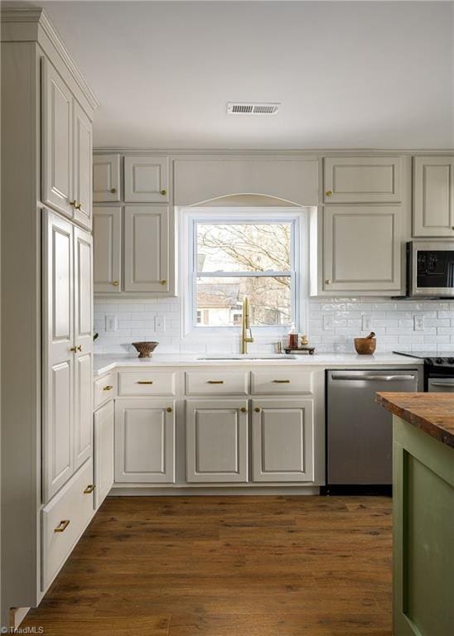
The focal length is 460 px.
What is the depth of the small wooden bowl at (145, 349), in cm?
344.1
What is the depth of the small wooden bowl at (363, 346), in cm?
346.5
